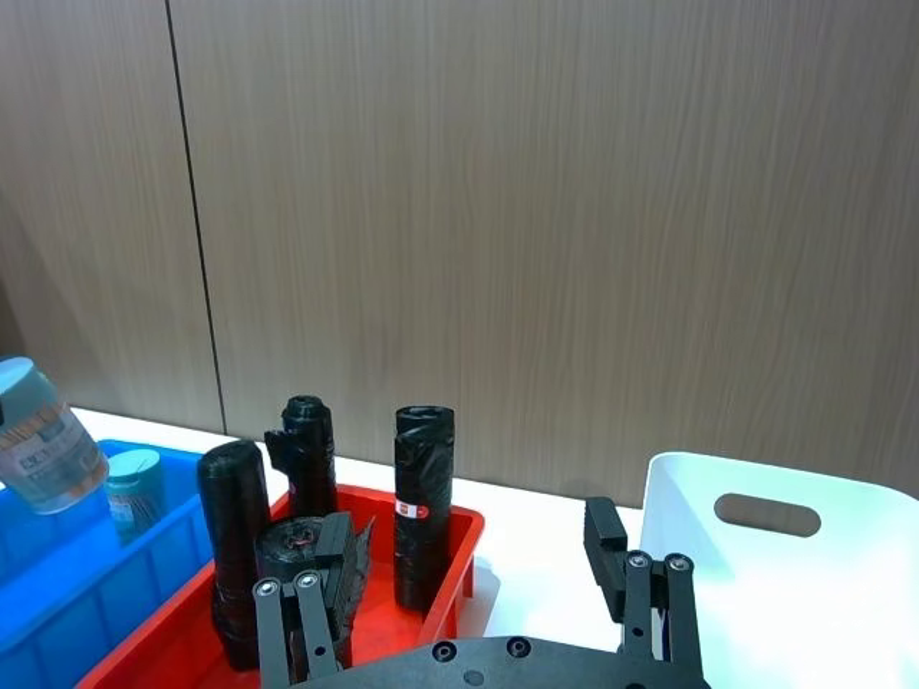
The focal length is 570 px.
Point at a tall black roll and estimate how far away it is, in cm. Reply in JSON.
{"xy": [422, 427], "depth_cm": 41.7}
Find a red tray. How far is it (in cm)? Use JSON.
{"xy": [174, 652], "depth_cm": 36.4}
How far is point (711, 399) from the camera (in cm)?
53.8
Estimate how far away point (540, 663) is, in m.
0.105
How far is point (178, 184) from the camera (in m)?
0.649
